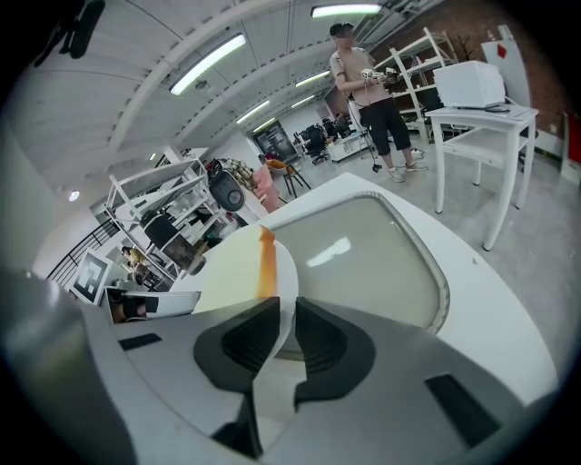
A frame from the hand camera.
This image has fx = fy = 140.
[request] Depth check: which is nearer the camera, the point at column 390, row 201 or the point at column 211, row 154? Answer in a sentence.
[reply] The point at column 390, row 201 is closest.
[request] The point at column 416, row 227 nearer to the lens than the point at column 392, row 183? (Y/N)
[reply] Y
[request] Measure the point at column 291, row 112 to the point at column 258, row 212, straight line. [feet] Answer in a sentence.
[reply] They're about 18.3 feet apart.
